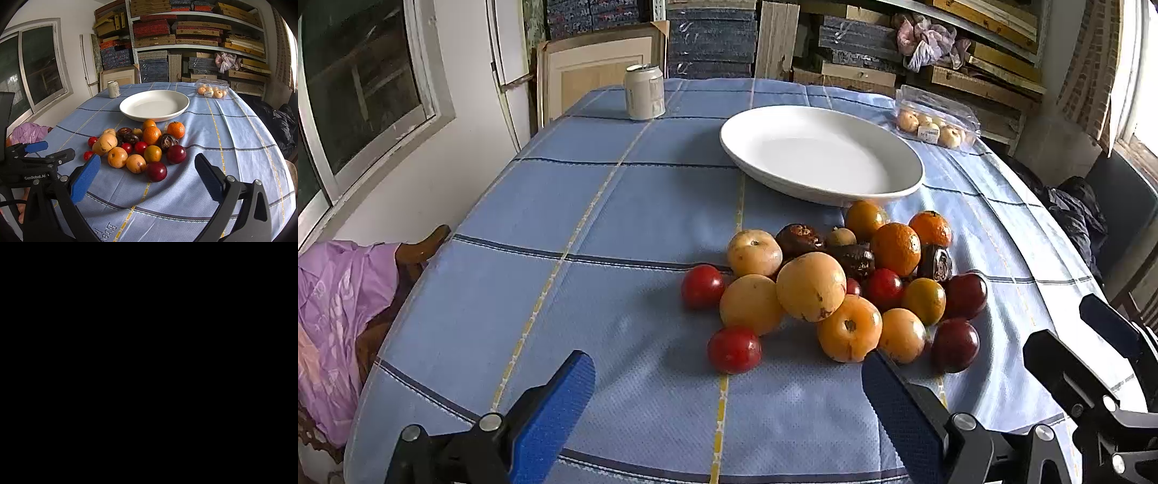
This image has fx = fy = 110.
I want to know how far point (164, 66) is from the camera. Tell me briefly.
Roughly 134cm.
camera to point (98, 39) distance pls
Tell me briefly.
Approximately 135cm.
What's the depth to point (126, 197)? Tell me briefly.
Roughly 17cm.
Give me the depth of point (224, 84). Tell me briefly.
42cm.
Which would the camera see as farther away: point (113, 48) or point (187, 29)? Answer in a sentence.
It's point (113, 48).
Give me the range from the camera to point (108, 76). Answer in a sentence.
Its depth is about 151cm.
Work out how far point (98, 39) is from point (113, 48). Tell me briefly.
Estimated: 35cm.
Between point (224, 84) and point (126, 197), what's the distance? Tell me briefly.
About 56cm apart.
